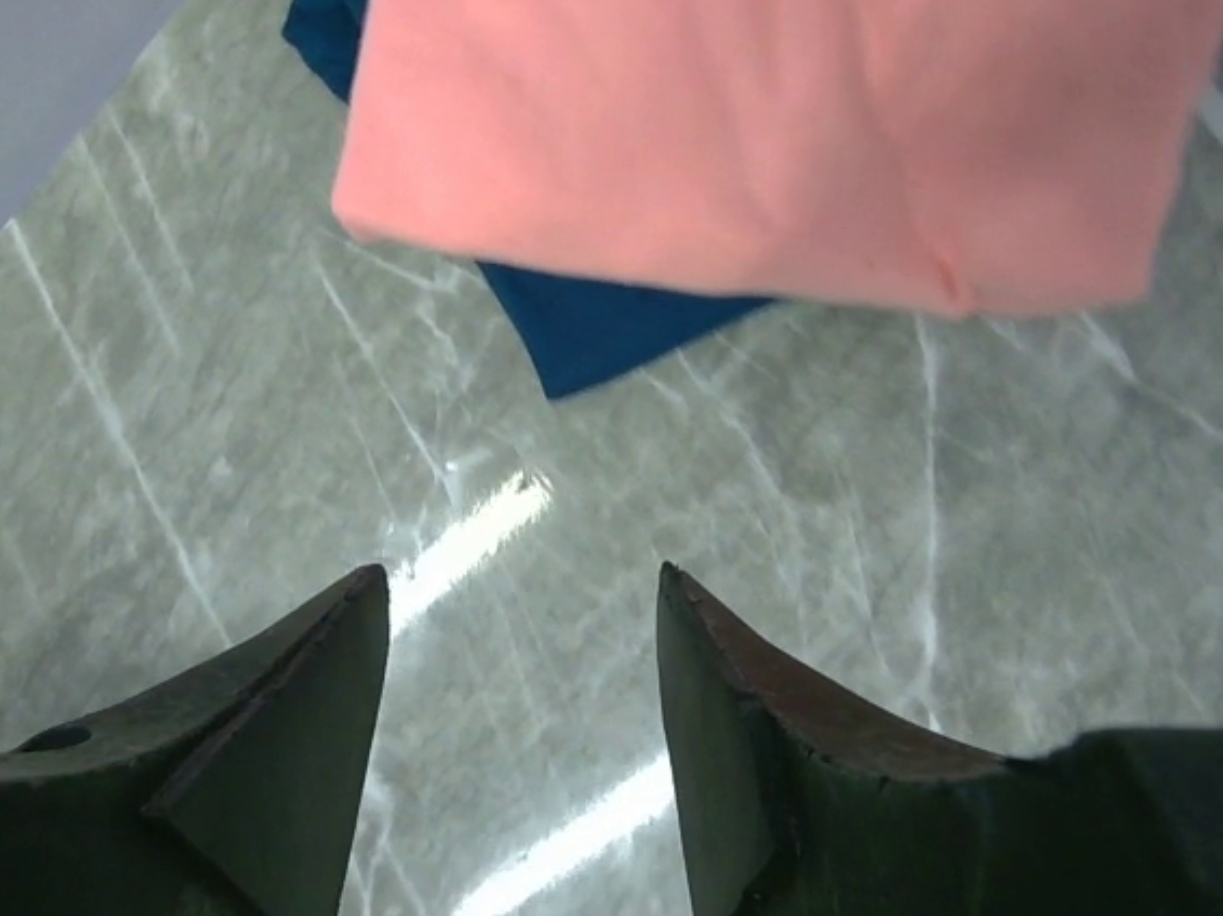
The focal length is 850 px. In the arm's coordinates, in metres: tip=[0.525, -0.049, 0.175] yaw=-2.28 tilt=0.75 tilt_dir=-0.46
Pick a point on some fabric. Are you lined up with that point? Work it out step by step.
Fabric: at (936, 141)
Where the gripper would land, going straight down: (639, 470)
Error right in the image: about 0.082 m
Error up in the image: about 0.096 m
Image right, in the arm's axes = (cos(yaw), sin(yaw)) = (cos(-2.28), sin(-2.28)) = (-0.651, -0.759)
Image up, in the arm's axes = (-sin(yaw), cos(yaw)) = (0.759, -0.651)
Move = error right * image right + error up * image up = 0.082 * (-0.651, -0.759) + 0.096 * (0.759, -0.651) = (0.019, -0.125) m
New position = tip + move = (0.525, -0.049) + (0.019, -0.125) = (0.544, -0.174) m
Length of the move = sqrt(0.019^2 + (-0.125)^2) = 0.126 m
Lined up (within 0.02 m)? 0.126 >= 0.02, so no
